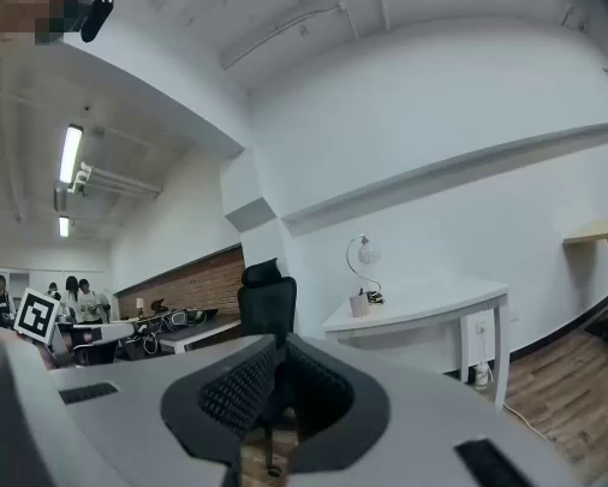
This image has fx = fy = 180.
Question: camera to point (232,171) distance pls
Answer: Approximately 1.47 metres.

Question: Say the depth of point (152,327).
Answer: 1.05 metres.

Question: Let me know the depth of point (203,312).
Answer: 1.46 metres or so.

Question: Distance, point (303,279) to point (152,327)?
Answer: Around 1.29 metres.

